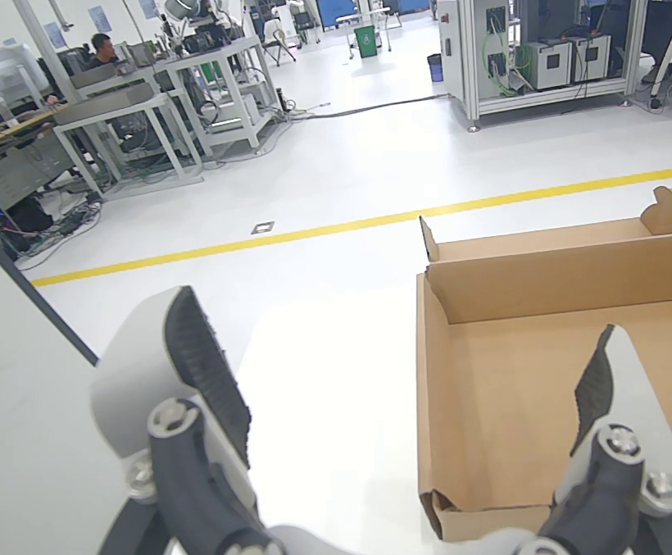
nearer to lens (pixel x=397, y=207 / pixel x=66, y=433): pixel x=66, y=433
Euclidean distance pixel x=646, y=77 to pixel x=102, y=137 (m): 4.82
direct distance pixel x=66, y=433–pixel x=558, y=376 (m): 0.57
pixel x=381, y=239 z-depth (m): 2.04
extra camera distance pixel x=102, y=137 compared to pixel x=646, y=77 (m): 1.50
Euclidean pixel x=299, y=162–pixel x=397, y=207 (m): 1.30
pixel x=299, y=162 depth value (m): 3.28
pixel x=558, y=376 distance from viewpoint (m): 0.30
